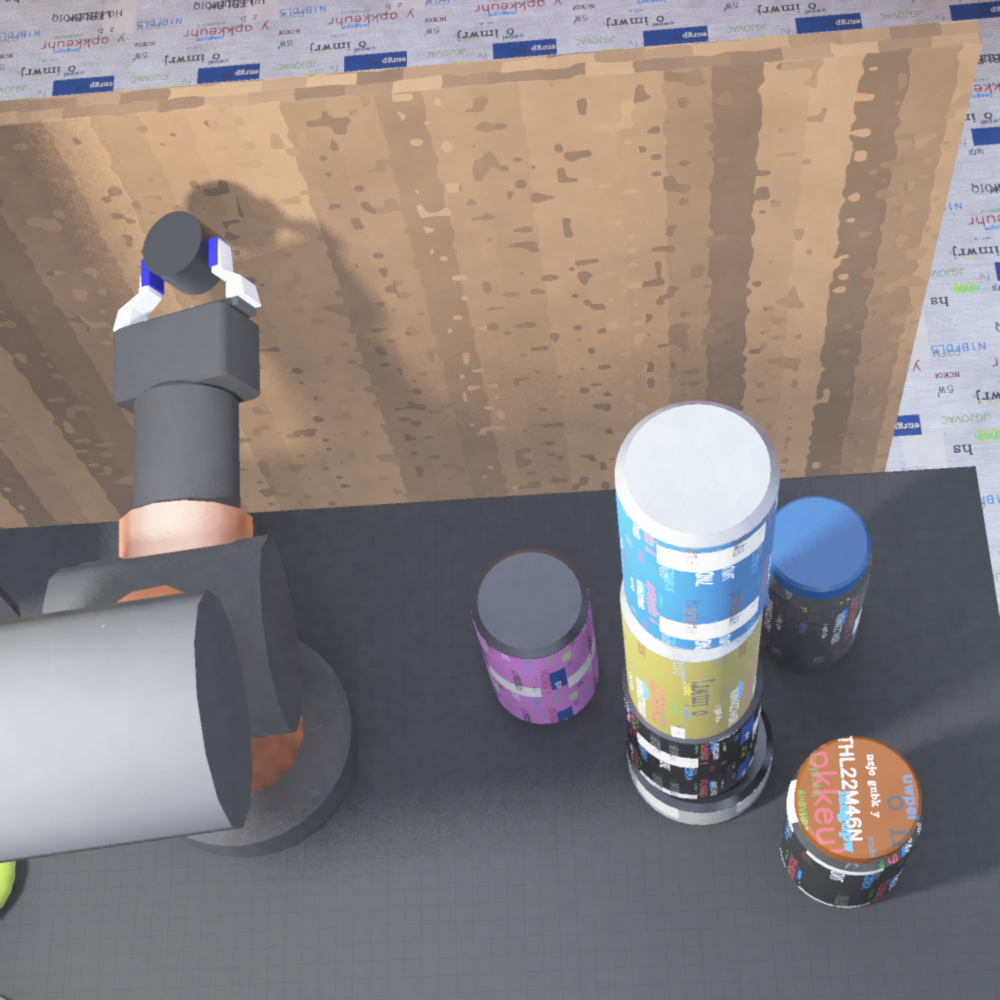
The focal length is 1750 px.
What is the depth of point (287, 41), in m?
2.098
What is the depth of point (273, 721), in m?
0.890
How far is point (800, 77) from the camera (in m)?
1.087
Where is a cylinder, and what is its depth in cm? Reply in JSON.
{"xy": [181, 252], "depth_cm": 108.9}
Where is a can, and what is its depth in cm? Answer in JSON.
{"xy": [536, 635], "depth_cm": 96.1}
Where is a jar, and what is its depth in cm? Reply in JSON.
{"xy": [815, 583], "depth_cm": 95.5}
